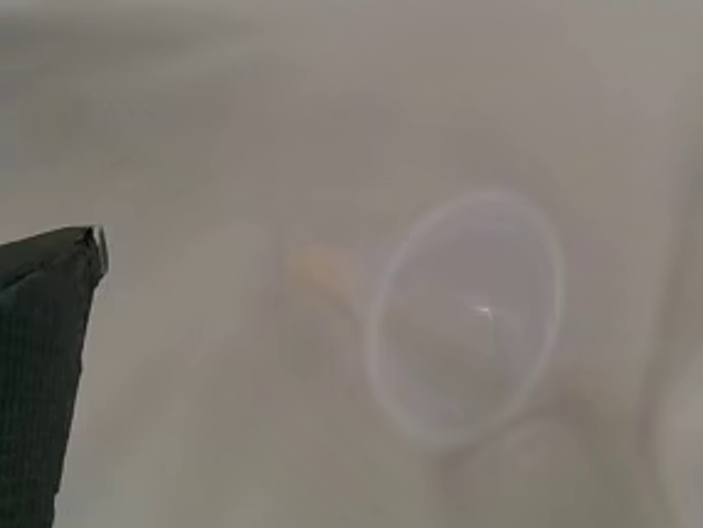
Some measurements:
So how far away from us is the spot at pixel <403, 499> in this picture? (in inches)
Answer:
8.7
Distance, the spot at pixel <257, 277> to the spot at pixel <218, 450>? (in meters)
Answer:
0.058
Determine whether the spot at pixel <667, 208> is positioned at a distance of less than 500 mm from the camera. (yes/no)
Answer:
Yes.
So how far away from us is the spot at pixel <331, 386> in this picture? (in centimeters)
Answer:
24.3
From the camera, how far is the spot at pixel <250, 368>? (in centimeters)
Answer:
24.4
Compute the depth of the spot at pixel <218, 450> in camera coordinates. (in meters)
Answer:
0.226
